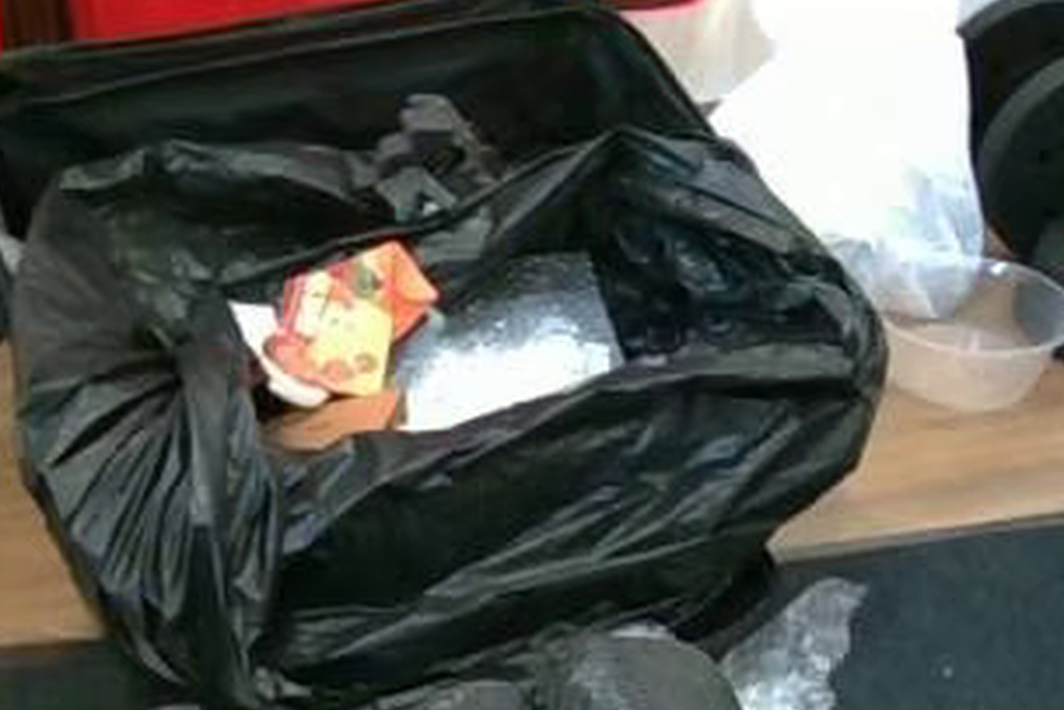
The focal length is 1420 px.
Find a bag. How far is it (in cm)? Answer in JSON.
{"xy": [299, 589], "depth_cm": 76.4}
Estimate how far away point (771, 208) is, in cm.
91.8
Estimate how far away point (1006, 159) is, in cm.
129.0
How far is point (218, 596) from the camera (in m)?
0.71
